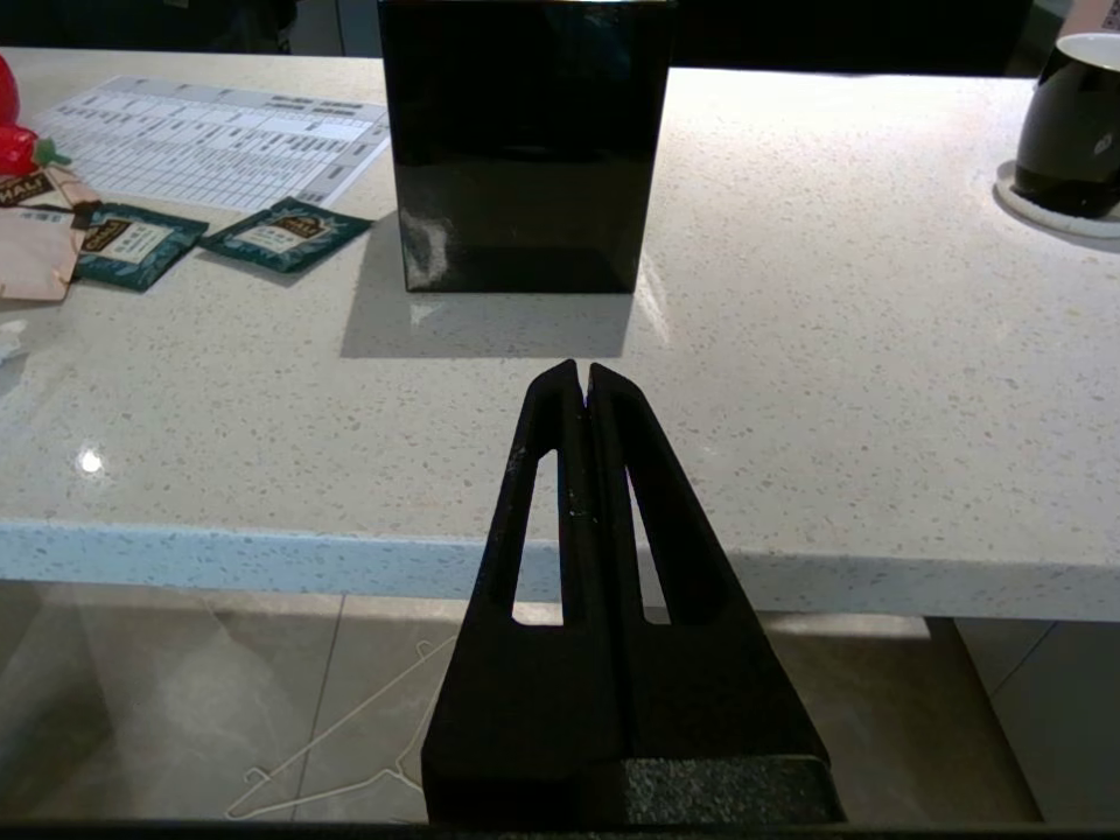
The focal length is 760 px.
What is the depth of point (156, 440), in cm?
32.7
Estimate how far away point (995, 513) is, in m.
0.31
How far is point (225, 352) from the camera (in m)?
0.38
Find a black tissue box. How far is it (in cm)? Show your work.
Location: (524, 77)
Opposite edges: (392, 146), (656, 146)
Apparent size = 656 - 392 = 264 px
True size ≈ 12.7 cm
Distance = focal length * true size / apparent size = 760 * 12.7 / 264 = 36.6 cm
